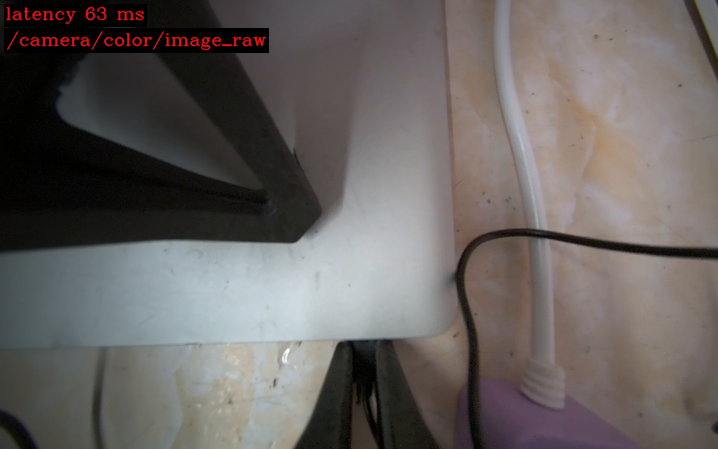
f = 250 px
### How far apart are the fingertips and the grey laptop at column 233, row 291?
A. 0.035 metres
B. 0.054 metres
B.

